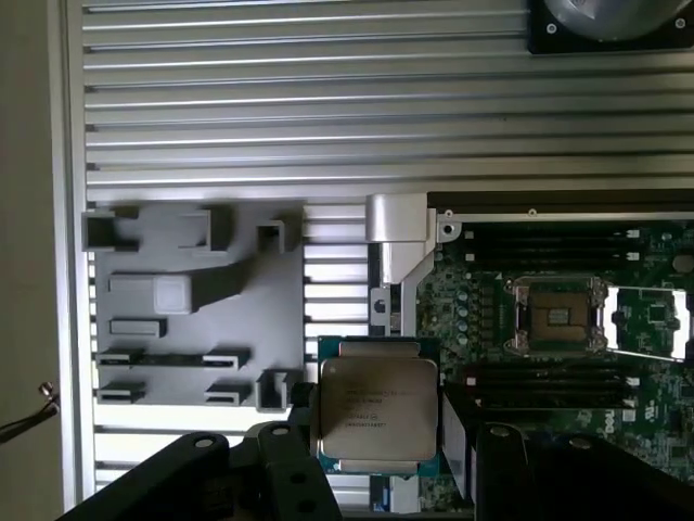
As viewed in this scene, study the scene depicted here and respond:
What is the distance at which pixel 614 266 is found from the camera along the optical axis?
0.397 m

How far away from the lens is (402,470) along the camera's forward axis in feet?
0.459

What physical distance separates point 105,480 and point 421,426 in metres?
0.462

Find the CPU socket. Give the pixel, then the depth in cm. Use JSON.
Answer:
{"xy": [552, 317], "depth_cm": 40.1}

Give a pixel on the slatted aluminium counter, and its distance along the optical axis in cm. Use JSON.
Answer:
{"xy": [325, 107], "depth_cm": 43.0}

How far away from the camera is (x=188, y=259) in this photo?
0.434 m

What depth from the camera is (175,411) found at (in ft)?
1.469

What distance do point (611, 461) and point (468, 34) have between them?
17.07 inches

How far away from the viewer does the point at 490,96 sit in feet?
1.389

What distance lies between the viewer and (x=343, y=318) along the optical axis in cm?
43.5

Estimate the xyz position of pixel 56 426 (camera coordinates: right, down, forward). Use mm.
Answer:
(-946, 524, 1377)

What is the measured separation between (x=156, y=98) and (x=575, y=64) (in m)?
0.423

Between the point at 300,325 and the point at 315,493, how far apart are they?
1.174 feet

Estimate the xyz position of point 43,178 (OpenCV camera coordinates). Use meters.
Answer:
(-0.968, -0.277, 1.350)

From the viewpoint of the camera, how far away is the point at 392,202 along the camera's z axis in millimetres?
258

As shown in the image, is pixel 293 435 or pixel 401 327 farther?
pixel 401 327

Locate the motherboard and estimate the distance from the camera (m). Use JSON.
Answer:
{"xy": [477, 315], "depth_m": 0.406}

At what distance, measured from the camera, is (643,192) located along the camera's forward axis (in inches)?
9.88

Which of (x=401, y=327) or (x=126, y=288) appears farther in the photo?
(x=126, y=288)

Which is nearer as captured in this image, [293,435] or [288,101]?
[293,435]

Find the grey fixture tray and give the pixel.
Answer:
(194, 315)
